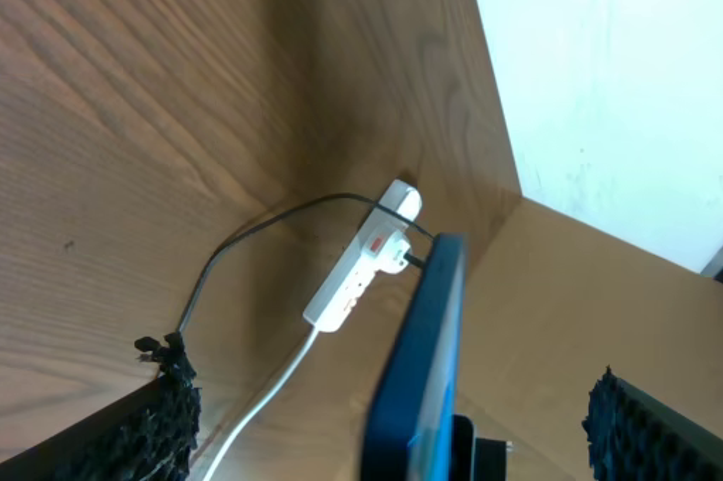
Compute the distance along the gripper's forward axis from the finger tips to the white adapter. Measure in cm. I'd say 39.7 cm.
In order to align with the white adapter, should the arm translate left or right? Left, judging by the image.
